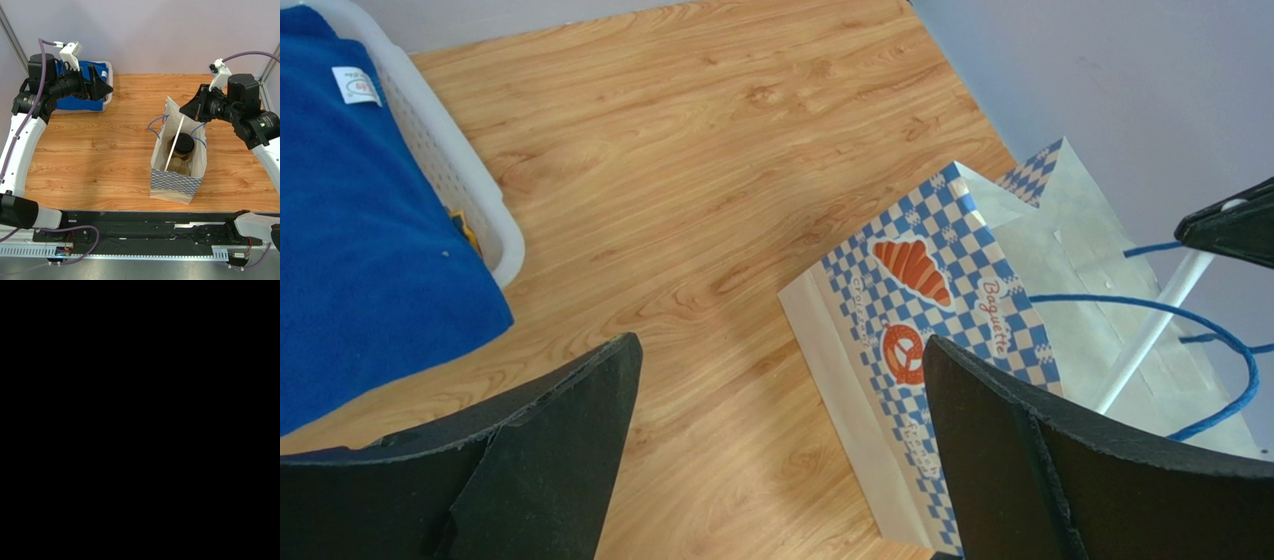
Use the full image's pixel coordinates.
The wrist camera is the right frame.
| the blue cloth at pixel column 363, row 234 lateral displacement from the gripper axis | 27.3cm left |
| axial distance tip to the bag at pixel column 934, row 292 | 14.9cm |
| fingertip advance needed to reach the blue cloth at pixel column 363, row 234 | 14.8cm |
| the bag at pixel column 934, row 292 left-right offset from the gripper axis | 10.9cm right |
